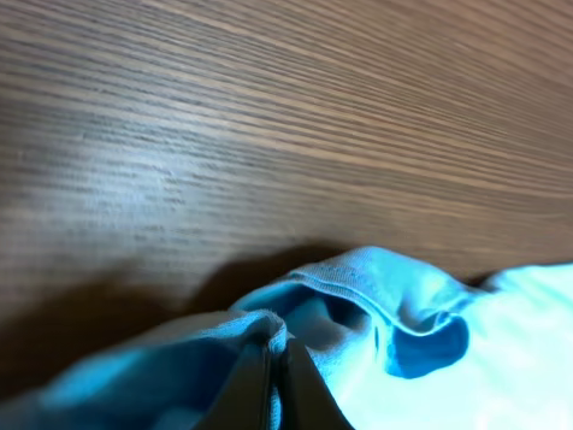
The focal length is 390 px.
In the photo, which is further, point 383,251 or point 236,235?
point 383,251

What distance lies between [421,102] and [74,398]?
8.27 inches

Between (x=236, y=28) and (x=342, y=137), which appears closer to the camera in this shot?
(x=236, y=28)

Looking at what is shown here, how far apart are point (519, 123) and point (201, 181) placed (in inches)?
8.94

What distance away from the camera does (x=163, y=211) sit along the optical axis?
148 millimetres

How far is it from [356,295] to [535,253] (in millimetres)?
194

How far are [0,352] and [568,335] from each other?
1.244 ft

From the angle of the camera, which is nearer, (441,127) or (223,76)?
(223,76)

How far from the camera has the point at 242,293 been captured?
169 mm

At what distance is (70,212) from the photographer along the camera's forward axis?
0.433 feet

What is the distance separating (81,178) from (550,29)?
0.317 metres

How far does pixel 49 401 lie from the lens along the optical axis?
0.128 meters

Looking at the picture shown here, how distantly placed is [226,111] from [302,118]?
0.121 ft

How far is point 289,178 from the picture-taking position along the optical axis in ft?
0.578

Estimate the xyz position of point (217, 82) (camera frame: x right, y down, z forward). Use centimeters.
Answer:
(-2.8, -5.3, 15.5)

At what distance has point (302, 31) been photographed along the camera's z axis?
17.3cm

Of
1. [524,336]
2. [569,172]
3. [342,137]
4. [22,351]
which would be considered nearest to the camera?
[22,351]

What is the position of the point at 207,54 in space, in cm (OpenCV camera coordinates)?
(-3.1, -6.3, 15.2)

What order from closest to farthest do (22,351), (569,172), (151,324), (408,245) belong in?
1. (22,351)
2. (151,324)
3. (408,245)
4. (569,172)

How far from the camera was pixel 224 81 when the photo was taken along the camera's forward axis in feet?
0.514

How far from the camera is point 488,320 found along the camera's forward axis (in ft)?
0.839

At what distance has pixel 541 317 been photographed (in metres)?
0.292

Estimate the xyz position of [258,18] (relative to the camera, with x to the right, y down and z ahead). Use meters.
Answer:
(-0.012, -0.082, 0.162)
